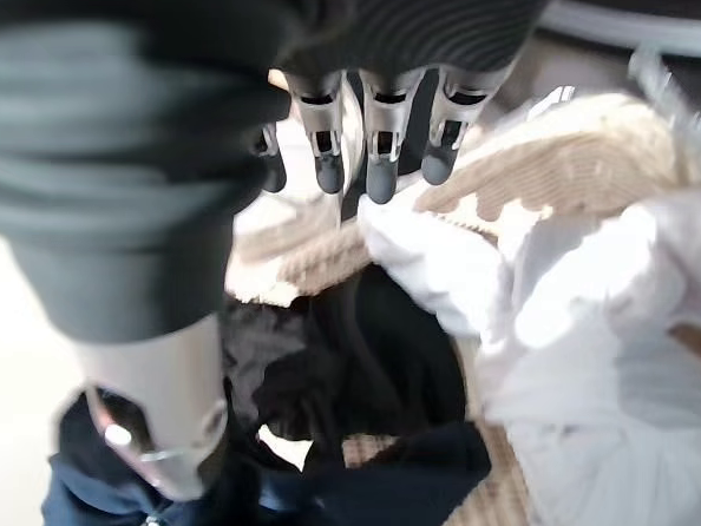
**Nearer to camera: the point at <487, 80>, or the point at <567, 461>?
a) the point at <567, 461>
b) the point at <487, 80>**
b) the point at <487, 80>

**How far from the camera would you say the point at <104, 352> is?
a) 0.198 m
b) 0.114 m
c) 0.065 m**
c) 0.065 m

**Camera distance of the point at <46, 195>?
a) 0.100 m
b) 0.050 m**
b) 0.050 m

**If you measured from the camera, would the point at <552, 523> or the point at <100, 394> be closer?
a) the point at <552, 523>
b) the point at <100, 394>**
b) the point at <100, 394>

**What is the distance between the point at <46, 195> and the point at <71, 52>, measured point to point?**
0.020 m

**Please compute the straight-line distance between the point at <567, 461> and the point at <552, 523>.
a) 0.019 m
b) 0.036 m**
b) 0.036 m

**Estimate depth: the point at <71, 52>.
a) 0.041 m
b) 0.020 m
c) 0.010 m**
a) 0.041 m

